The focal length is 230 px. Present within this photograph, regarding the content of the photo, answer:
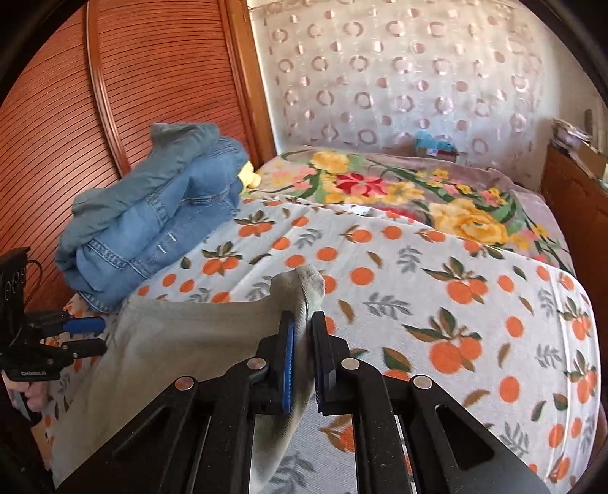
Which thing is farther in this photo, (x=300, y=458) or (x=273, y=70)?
(x=273, y=70)

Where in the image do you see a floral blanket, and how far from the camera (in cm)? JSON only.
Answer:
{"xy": [399, 190], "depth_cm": 81.3}

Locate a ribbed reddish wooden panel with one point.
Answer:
[152, 75]

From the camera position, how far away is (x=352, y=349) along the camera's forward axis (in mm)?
137

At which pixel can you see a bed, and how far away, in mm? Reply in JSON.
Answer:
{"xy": [418, 273], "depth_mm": 173}

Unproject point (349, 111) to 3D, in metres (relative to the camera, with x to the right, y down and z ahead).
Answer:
(0.374, -1.163, 1.583)

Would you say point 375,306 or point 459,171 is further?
point 459,171

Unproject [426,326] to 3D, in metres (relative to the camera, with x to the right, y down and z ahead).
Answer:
(0.084, 0.046, 0.137)

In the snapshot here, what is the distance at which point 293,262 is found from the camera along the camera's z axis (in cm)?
20.6

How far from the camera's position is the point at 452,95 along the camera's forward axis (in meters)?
1.121

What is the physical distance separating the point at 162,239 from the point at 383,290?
23.6cm

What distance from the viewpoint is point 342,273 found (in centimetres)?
18.7

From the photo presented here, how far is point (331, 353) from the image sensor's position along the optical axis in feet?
0.246

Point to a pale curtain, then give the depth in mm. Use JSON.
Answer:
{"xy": [380, 75], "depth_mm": 1280}

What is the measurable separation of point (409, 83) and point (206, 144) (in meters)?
1.754

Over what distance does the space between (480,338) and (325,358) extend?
0.411ft

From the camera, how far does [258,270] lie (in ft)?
0.676

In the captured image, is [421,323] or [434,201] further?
[434,201]

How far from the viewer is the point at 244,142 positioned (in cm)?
109.8

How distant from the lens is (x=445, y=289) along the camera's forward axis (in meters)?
0.155

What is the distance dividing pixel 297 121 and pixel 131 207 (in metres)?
2.004
